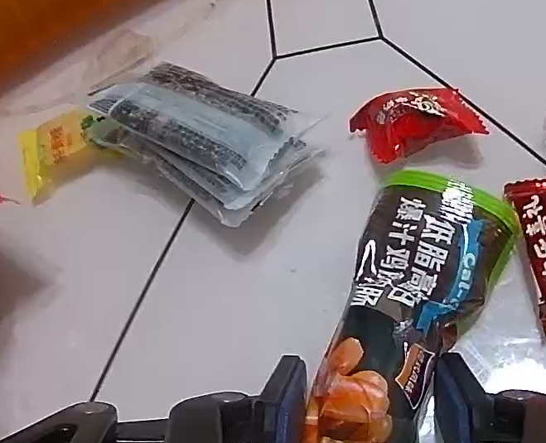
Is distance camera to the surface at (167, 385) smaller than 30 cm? yes
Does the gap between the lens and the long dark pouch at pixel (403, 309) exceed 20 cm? no
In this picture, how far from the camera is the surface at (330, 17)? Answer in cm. About 26.0 cm from the camera.
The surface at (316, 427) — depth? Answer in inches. It's about 5.0 in away.
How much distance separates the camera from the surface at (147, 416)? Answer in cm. The camera is 18.8 cm from the surface at (147, 416).
